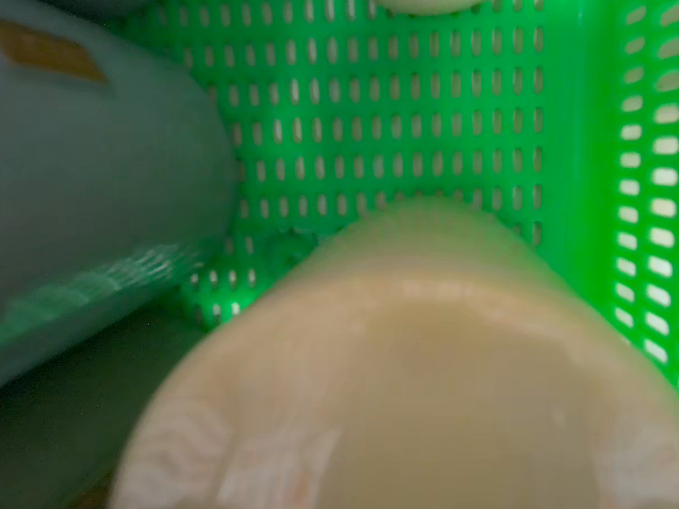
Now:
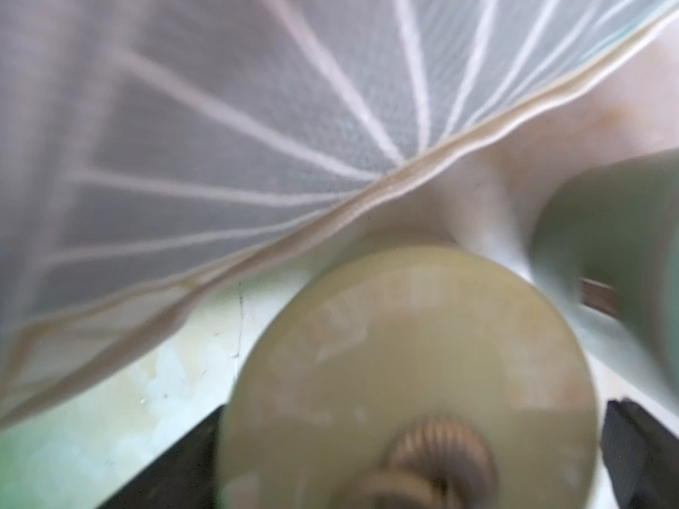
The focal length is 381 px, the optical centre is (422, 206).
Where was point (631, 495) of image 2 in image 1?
moved
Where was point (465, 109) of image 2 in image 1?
out of view
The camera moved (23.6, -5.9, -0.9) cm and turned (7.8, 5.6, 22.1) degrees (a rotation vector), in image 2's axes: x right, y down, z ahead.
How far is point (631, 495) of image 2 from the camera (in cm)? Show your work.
Match in image 1: it moved, so can't triangulate
Estimated depth ≈ 8.4 cm
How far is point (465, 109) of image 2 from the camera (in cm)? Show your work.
Match in image 1: out of view, so can't triangulate
Estimated depth ≈ 6.8 cm
